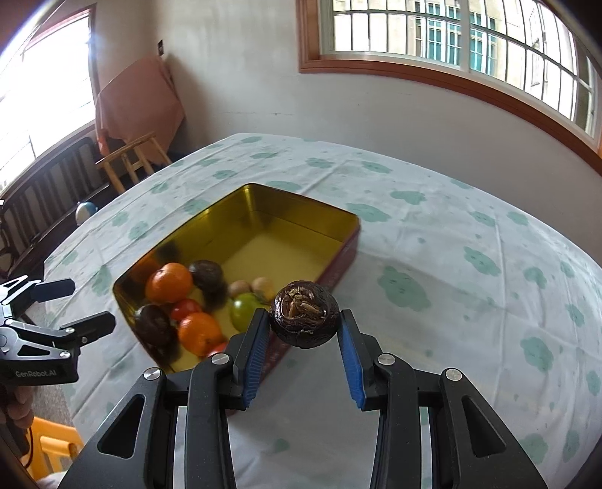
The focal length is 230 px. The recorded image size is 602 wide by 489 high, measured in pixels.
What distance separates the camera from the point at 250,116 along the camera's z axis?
4.225 feet

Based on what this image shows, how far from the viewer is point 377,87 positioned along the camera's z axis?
0.750 m

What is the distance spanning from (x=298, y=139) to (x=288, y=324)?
608 mm

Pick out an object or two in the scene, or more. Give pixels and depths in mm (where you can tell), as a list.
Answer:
- tabletop (452, 263): 253 mm
- tin (341, 271)

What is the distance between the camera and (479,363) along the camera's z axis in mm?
158

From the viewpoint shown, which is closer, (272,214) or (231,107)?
(272,214)

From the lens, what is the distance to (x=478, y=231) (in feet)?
0.977

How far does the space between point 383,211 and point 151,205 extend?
0.439 m

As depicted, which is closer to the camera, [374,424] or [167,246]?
[374,424]

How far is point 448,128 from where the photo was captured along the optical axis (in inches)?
26.29

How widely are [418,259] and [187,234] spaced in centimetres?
28.7

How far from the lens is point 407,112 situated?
740mm

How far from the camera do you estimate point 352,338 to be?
9.3 centimetres

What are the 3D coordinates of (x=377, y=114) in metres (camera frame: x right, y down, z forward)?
(0.330, -0.605, 0.830)

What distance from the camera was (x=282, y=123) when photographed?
46.35 inches

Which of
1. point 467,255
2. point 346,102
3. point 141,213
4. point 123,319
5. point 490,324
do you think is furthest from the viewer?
point 346,102

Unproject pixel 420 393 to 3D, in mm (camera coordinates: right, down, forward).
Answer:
(42, 49, 63)

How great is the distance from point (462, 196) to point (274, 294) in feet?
1.362
